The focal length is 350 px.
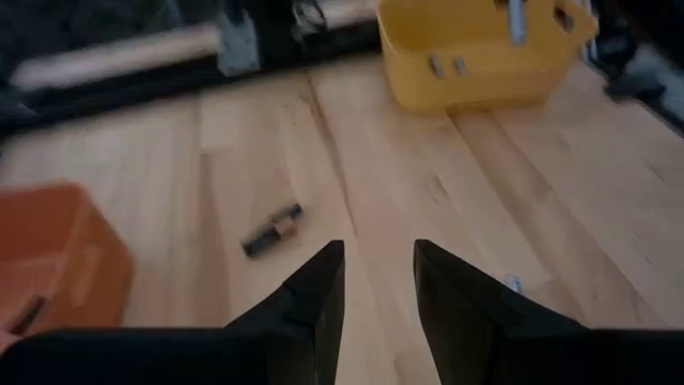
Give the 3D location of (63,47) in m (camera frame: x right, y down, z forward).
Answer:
(-1.978, -1.043, 2.411)

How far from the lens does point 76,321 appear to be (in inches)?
8.66

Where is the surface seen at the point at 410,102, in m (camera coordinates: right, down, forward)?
(0.074, -0.103, 0.382)

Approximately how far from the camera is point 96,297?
24.3cm

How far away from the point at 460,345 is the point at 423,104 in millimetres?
340

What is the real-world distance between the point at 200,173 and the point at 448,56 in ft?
1.10

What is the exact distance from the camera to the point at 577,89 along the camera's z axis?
1.263 ft

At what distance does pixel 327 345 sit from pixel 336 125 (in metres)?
0.33

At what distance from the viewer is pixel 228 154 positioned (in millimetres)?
375

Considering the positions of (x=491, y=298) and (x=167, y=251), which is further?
(x=167, y=251)

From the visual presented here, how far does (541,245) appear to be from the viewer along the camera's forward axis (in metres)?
0.28

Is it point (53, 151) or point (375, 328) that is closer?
point (375, 328)

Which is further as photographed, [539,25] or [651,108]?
[539,25]

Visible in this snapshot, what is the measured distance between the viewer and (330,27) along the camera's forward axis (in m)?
0.47

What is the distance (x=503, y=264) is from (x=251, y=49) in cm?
39.8

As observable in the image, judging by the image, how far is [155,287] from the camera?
28.6 cm

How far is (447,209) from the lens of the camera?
30.5cm

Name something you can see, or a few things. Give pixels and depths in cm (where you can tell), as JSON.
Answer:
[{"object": "dark battery", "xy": [271, 229], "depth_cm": 29.9}, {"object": "yellow bin", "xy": [486, 65]}]
